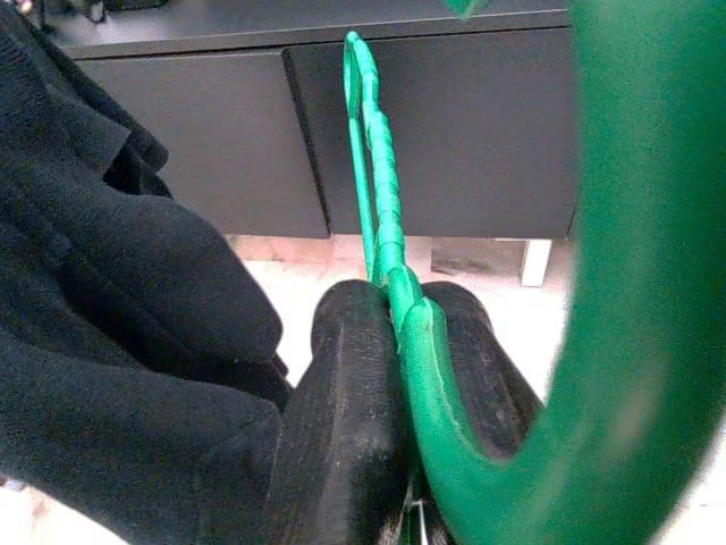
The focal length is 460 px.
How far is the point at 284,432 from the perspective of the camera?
0.062 meters

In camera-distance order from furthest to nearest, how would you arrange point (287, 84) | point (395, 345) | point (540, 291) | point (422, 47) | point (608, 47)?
point (540, 291)
point (287, 84)
point (422, 47)
point (395, 345)
point (608, 47)

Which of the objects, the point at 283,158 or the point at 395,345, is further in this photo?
the point at 283,158

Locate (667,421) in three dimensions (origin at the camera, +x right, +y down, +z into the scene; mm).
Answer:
(30, 15, 46)

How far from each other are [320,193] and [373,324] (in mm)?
668

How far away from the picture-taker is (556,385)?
0.050 meters

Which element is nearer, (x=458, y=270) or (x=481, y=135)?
(x=481, y=135)

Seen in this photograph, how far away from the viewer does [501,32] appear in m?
0.462

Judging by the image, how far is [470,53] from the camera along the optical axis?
0.485 meters

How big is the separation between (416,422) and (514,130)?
56.0cm

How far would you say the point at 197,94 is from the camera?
59.1cm

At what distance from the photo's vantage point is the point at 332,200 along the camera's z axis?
2.402ft

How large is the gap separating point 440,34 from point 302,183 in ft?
1.008

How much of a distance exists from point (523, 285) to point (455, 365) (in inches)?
36.76

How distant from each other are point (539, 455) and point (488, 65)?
51.8 centimetres

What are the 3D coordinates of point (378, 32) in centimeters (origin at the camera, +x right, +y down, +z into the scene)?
(1.2, -25.6, 48.3)

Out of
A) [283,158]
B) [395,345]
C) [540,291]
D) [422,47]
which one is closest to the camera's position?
[395,345]

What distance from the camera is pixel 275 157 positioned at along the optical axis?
664 millimetres

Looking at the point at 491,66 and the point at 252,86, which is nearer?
the point at 491,66

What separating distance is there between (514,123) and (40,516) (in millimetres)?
1018

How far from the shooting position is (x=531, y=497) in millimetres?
51

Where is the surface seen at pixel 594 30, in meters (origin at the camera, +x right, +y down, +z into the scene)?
(0.024, -0.026, 0.048)

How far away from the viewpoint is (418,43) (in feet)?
1.585
